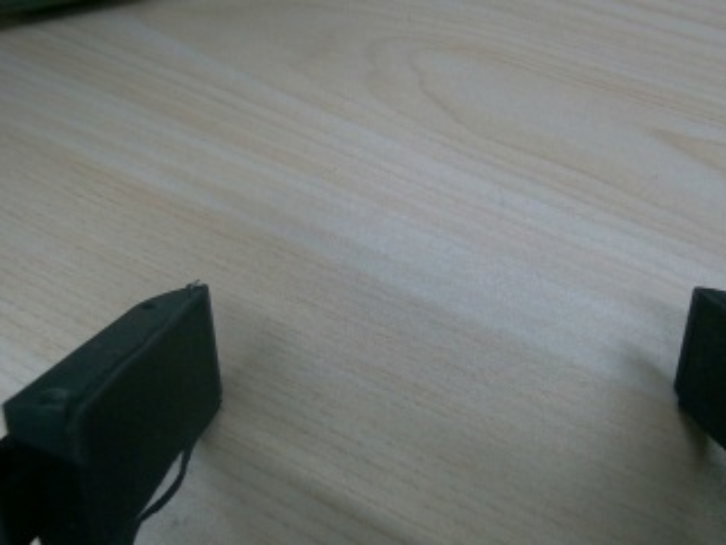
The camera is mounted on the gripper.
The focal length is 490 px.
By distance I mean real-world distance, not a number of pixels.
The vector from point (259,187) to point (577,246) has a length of 7.7 centimeters.
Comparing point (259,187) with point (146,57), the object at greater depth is point (146,57).
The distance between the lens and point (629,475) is 8.7 centimeters.
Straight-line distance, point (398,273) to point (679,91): 9.6 centimeters.
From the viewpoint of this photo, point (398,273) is 10.9 centimeters away.
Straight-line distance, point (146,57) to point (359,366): 11.4 centimeters.
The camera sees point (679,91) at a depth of 12.9 centimeters.
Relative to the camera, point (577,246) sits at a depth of 10.9 centimeters.
